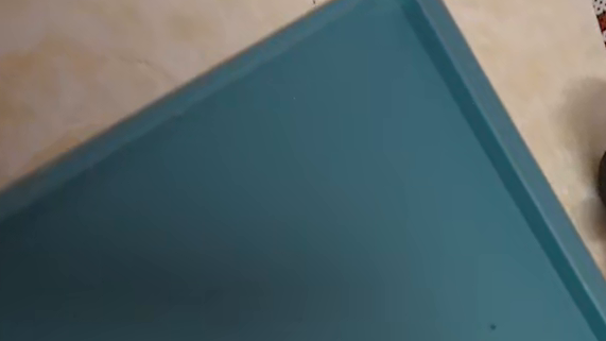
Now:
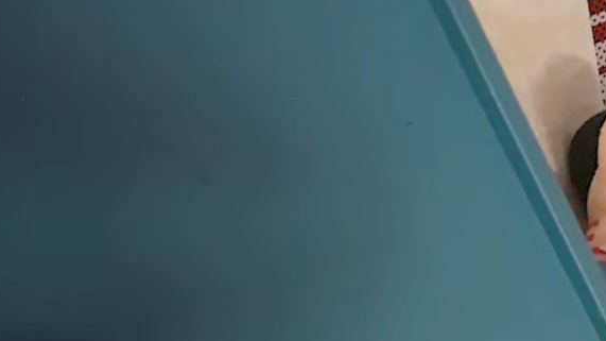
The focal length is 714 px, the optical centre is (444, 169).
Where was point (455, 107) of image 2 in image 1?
[477, 201]
